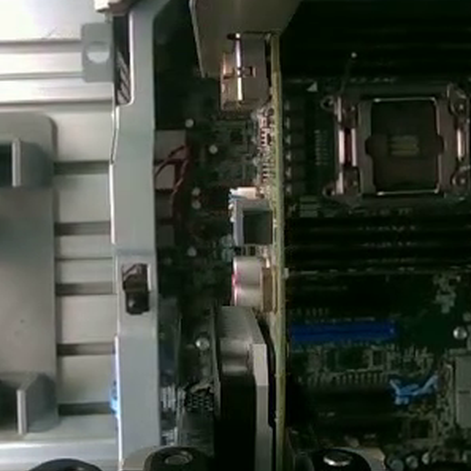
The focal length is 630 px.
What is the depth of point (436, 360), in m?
0.400
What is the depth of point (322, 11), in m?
0.391
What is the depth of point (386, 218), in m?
0.394
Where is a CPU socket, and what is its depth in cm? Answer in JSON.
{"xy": [403, 137], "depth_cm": 39.3}
